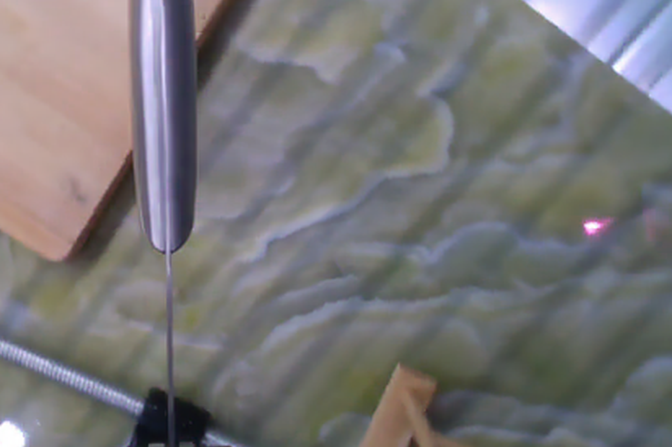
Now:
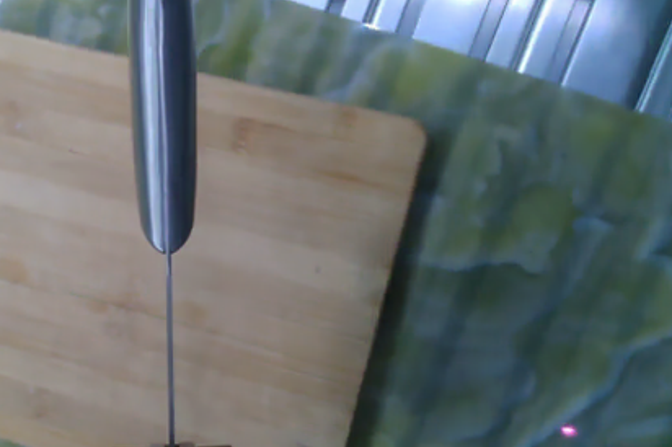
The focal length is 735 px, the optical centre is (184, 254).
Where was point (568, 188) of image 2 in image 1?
[381, 11]
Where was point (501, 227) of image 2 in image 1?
[312, 31]
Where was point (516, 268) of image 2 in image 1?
[312, 73]
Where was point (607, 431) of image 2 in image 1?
[338, 244]
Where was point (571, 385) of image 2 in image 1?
[323, 194]
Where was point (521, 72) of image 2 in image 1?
out of view
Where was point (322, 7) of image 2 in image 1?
out of view
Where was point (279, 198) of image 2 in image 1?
out of view
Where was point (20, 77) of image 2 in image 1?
out of view
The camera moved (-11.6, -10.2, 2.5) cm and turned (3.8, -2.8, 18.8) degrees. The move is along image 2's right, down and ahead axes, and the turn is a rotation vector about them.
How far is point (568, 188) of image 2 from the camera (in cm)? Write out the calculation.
In image 1: (381, 11)
Lens distortion: small
Corrected for the turn = (381, 11) rotated by (-3.8, 2.8, -18.8) degrees = (334, 5)
Shift in x = 334 − 568 = -234 px
Pixels from centre = 334 − 184 = 150 px
Depth = (focal length × move right − pixels from centre × move ahead) / shift = (735 × (-11.6) − 150 × 2.5) / (-234) = (-8526 − 375) / (-234) = -8901 / (-234) = 38.0 cm
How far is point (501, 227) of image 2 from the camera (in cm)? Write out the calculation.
In image 1: (312, 31)
Lens distortion: small
Corrected for the turn = (312, 31) rotated by (-3.8, 2.8, -18.8) degrees = (276, 47)
Shift in x = 276 − 501 = -225 px
Pixels from centre = 276 − 184 = 92 px
Depth = (focal length × move right − pixels from centre × move ahead) / shift = (735 × (-11.6) − 92 × 2.5) / (-225) = (-8526 − 230) / (-225) = -8756 / (-225) = 38.9 cm
